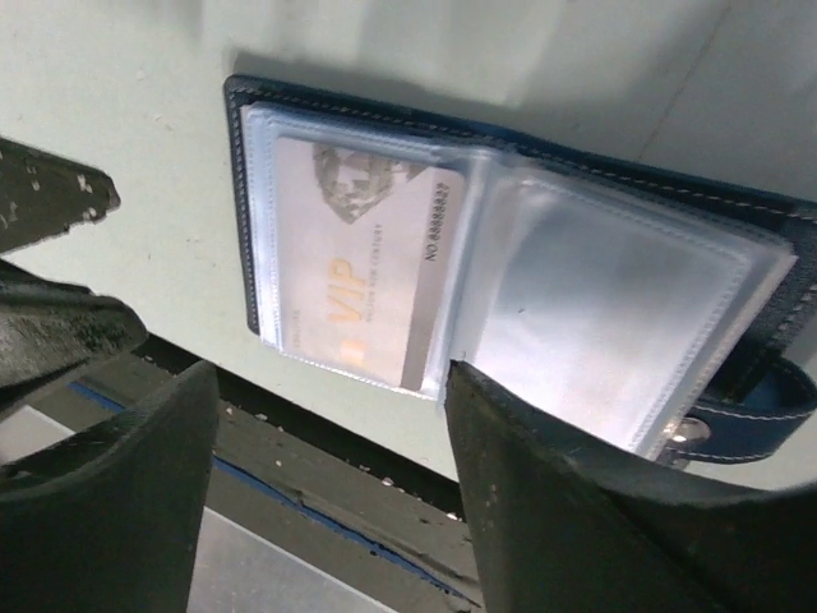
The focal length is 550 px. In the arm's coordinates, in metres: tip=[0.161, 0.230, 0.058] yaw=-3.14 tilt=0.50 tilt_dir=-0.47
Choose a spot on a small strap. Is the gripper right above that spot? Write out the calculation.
Small strap: pixel (752, 427)
Going straight down, the gripper lands at: (382, 300)
Offset right in the picture ≈ 0.104 m
Offset up in the picture ≈ -0.005 m
Picture right, in the arm's axes = (cos(yaw), sin(yaw)) = (cos(-3.14), sin(-3.14)) = (-1.000, -0.002)
Picture up, in the arm's axes = (-sin(yaw), cos(yaw)) = (0.002, -1.000)
Move = offset right × picture right + offset up × picture up = 0.104 × (-1.000, -0.002) + (-0.005) × (0.002, -1.000) = (-0.104, 0.005) m
Target = tip + move = (0.161, 0.230) + (-0.104, 0.005) = (0.057, 0.235) m
Distance to move = √((-0.104)² + 0.005²) = 0.104 m
Lined up (within 0.02 m)? 0.104 ≥ 0.02, so no
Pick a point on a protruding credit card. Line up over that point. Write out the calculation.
Protruding credit card: pixel (368, 207)
Going straight down, the gripper lands at: (382, 300)
Offset right in the picture ≈ -0.006 m
Offset up in the picture ≈ 0.032 m
Picture right, in the arm's axes = (cos(yaw), sin(yaw)) = (cos(-3.14), sin(-3.14)) = (-1.000, -0.002)
Picture up, in the arm's axes = (-sin(yaw), cos(yaw)) = (0.002, -1.000)
Move = offset right × picture right + offset up × picture up = -0.006 × (-1.000, -0.002) + 0.032 × (0.002, -1.000) = (0.006, -0.032) m
Target = tip + move = (0.161, 0.230) + (0.006, -0.032) = (0.167, 0.198) m
Distance to move = √(0.006² + (-0.032)²) = 0.033 m
Already lined up (within 0.02 m)? 0.033 ≥ 0.02, so no
